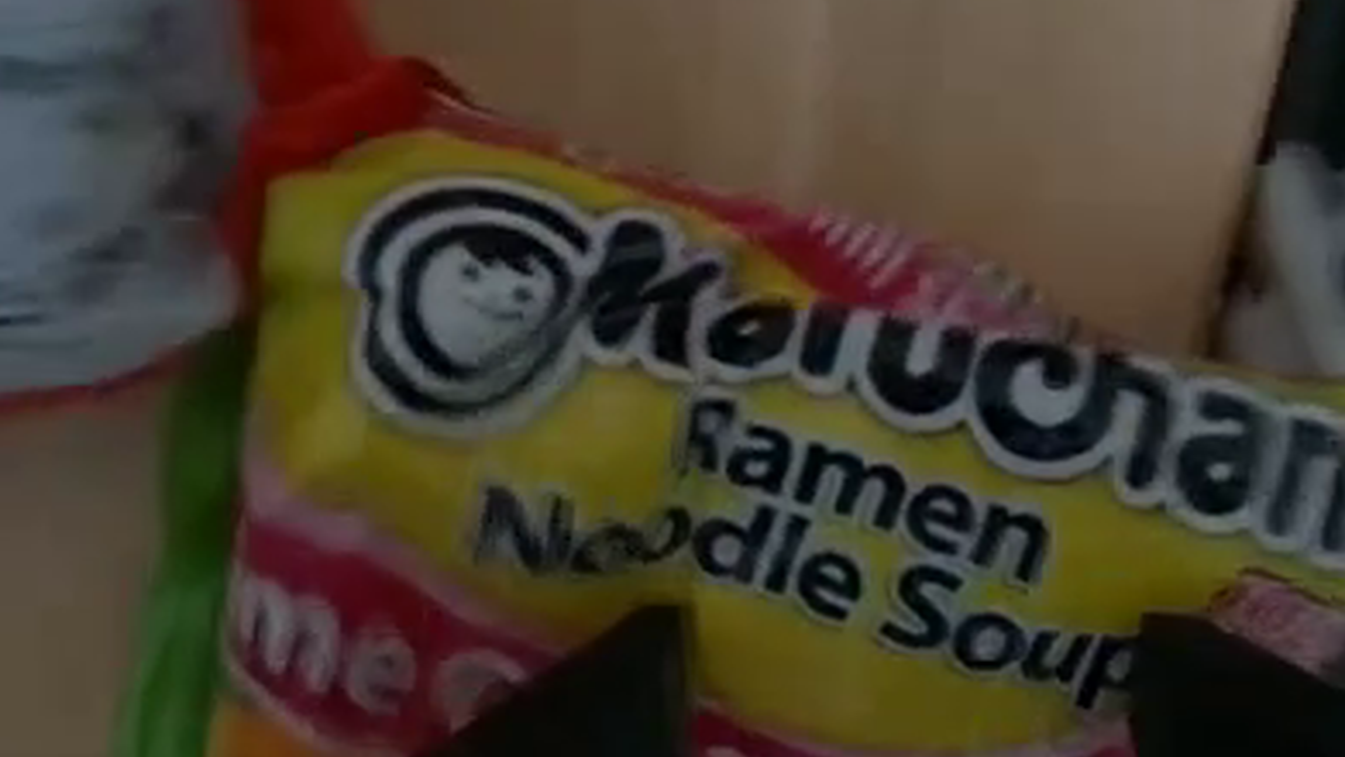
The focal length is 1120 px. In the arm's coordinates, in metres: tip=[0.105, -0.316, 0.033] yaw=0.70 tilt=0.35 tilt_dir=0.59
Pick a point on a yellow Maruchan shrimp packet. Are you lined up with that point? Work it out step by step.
Yellow Maruchan shrimp packet: pixel (844, 627)
Spot straight below the gripper: (918, 659)
Offset right in the image: about -0.008 m
Offset up in the image: about 0.006 m
Image right, in the arm's axes = (cos(yaw), sin(yaw)) = (cos(0.70), sin(0.70)) = (0.765, 0.644)
Image up, in the arm's axes = (-sin(yaw), cos(yaw)) = (-0.644, 0.765)
Move = offset right * image right + offset up * image up = -0.008 * (0.765, 0.644) + 0.006 * (-0.644, 0.765) = (-0.010, -0.001) m
Target = tip + move = (0.105, -0.316) + (-0.010, -0.001) = (0.095, -0.317) m
Distance to move = sqrt((-0.010)^2 + (-0.001)^2) = 0.010 m
Lined up (within 0.02 m)? 0.010 < 0.02, so yes
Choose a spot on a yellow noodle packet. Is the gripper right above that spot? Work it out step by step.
Yellow noodle packet: pixel (878, 507)
Spot straight below the gripper: (918, 659)
Offset right in the image: about -0.005 m
Offset up in the image: about 0.017 m
Image right, in the arm's axes = (cos(yaw), sin(yaw)) = (cos(0.70), sin(0.70)) = (0.765, 0.644)
Image up, in the arm's axes = (-sin(yaw), cos(yaw)) = (-0.644, 0.765)
Move = offset right * image right + offset up * image up = -0.005 * (0.765, 0.644) + 0.017 * (-0.644, 0.765) = (-0.015, 0.010) m
Target = tip + move = (0.105, -0.316) + (-0.015, 0.010) = (0.090, -0.306) m
Distance to move = sqrt((-0.015)^2 + 0.010^2) = 0.018 m
Lined up (within 0.02 m)? 0.018 < 0.02, so yes
